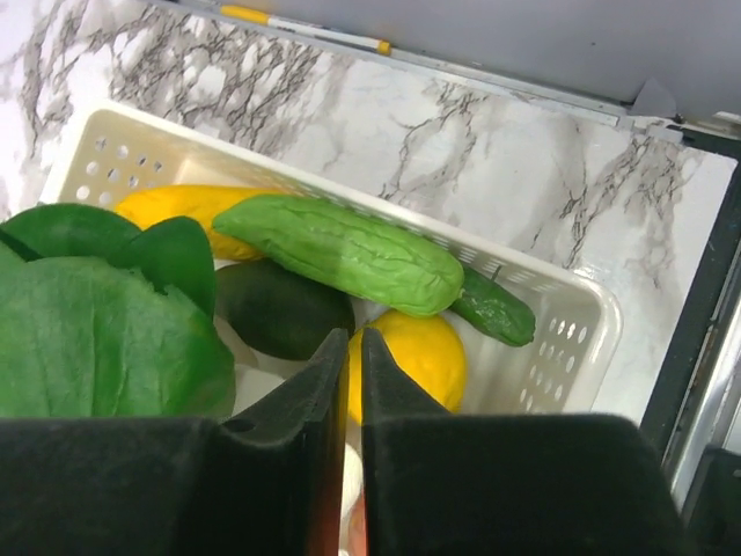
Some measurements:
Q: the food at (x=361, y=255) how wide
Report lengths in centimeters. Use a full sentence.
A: A grasp on the food at (x=361, y=255) requires a jaw opening of about 3.8 centimeters.
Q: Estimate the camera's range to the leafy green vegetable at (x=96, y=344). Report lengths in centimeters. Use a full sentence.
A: Looking through the camera, the leafy green vegetable at (x=96, y=344) is about 13.9 centimeters away.
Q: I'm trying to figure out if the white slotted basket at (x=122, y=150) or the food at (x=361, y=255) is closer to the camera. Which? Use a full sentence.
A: Between the white slotted basket at (x=122, y=150) and the food at (x=361, y=255), the one more in the foreground is the food.
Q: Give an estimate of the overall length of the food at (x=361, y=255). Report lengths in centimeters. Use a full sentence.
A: At full length, the food at (x=361, y=255) measures close to 12.3 centimeters.
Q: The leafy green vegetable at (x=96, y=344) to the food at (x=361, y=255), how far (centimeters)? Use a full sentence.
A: Between the leafy green vegetable at (x=96, y=344) and the food at (x=361, y=255), the distance is 12.2 centimeters.
